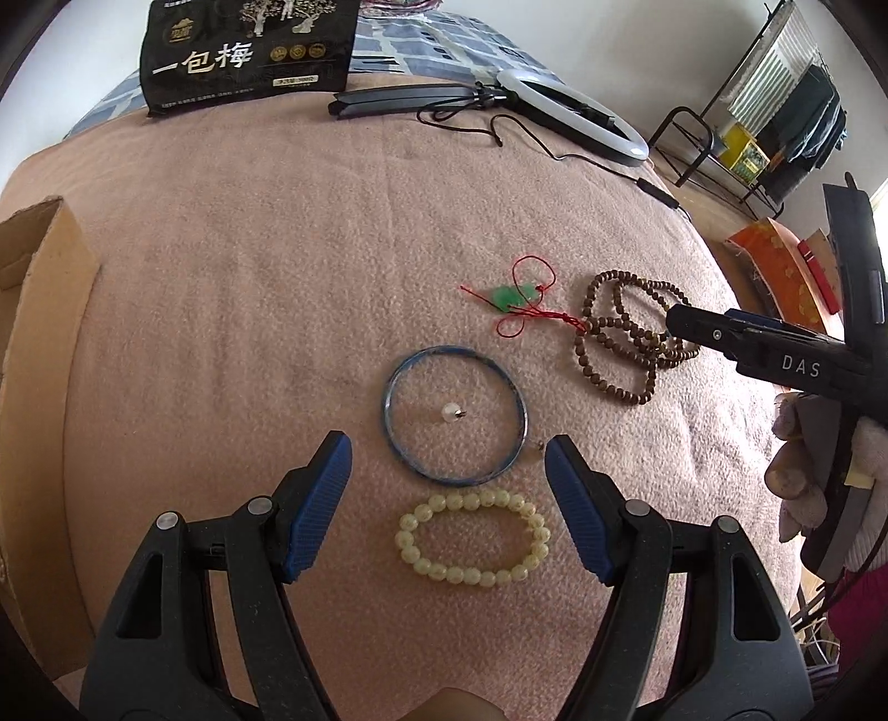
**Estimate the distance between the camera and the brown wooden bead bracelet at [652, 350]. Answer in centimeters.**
roughly 20.6 centimetres

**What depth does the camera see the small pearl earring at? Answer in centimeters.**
roughly 15.6 centimetres

